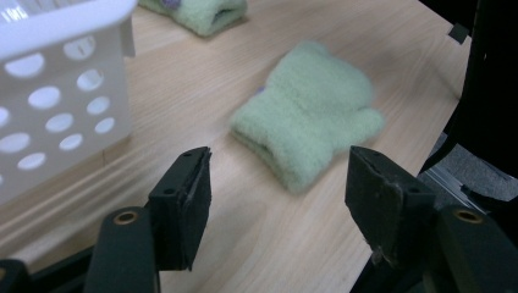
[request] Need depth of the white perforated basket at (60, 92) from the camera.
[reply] roughly 8.8 centimetres
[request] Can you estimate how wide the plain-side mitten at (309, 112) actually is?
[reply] roughly 7.0 centimetres
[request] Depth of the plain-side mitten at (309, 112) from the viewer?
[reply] roughly 16.9 centimetres
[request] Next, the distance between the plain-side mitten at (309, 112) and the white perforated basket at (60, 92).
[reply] roughly 12.7 centimetres
